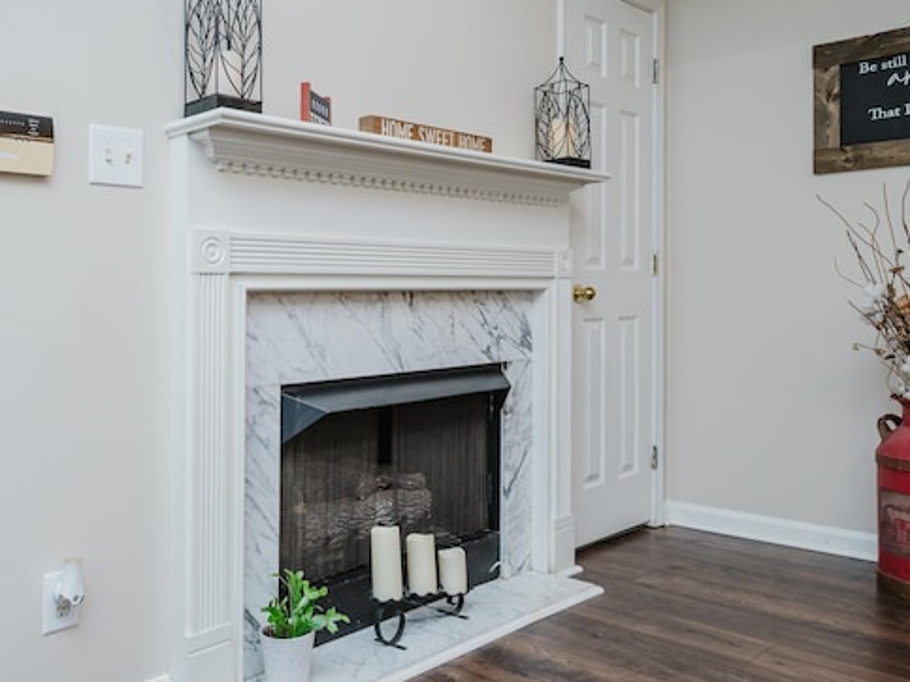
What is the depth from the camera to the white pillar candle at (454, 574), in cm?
249.0
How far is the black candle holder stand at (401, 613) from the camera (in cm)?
242.8
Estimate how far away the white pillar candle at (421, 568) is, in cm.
244.3
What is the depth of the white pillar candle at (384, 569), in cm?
236.1
